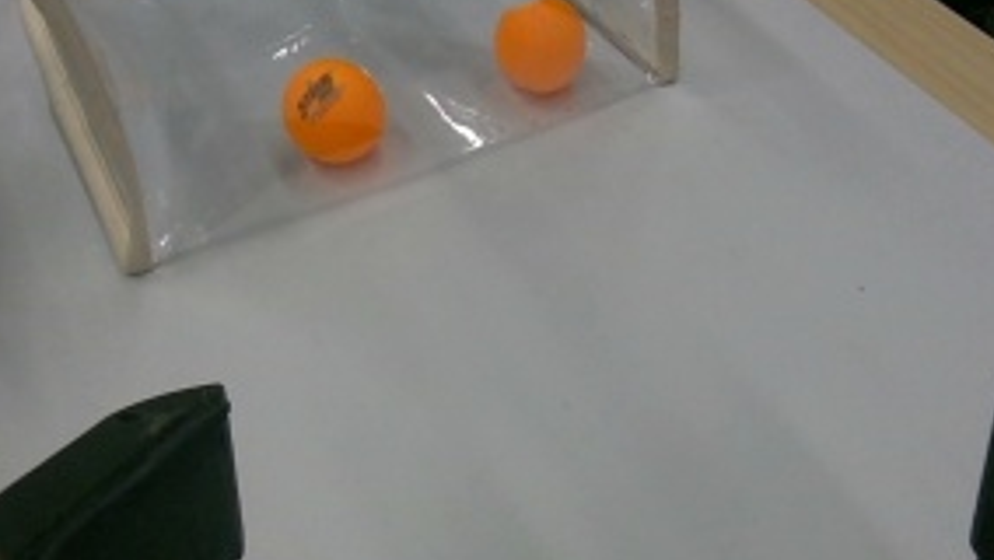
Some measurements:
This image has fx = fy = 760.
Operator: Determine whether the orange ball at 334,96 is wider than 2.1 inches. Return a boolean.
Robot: false
